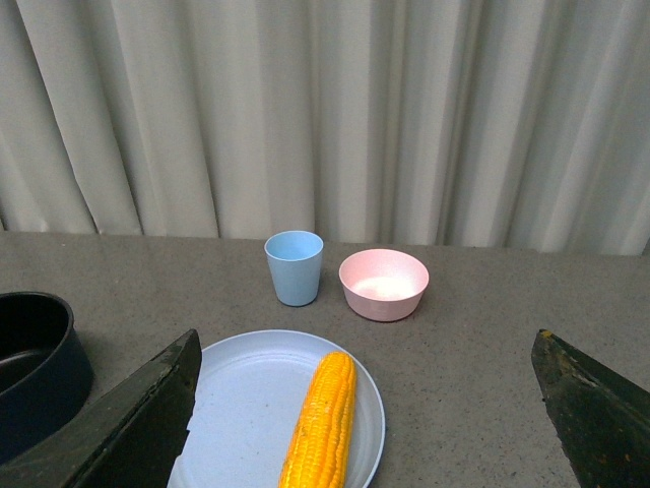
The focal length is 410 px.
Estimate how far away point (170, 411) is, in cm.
8.3
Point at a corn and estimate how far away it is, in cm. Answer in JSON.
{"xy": [319, 447], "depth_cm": 31.8}
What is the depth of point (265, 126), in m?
0.611
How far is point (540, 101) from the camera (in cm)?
60.2
